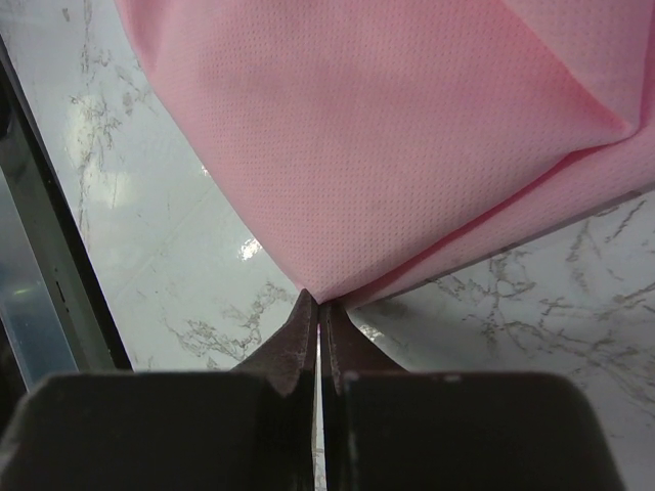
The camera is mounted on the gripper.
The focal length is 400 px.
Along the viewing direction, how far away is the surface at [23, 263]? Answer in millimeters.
503 mm
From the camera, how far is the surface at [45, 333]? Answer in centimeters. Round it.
51 cm
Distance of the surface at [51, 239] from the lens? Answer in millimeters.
397 mm
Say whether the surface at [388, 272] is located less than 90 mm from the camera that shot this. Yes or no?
no
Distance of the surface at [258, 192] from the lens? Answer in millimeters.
132 mm
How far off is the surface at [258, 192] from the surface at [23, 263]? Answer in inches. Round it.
20 in
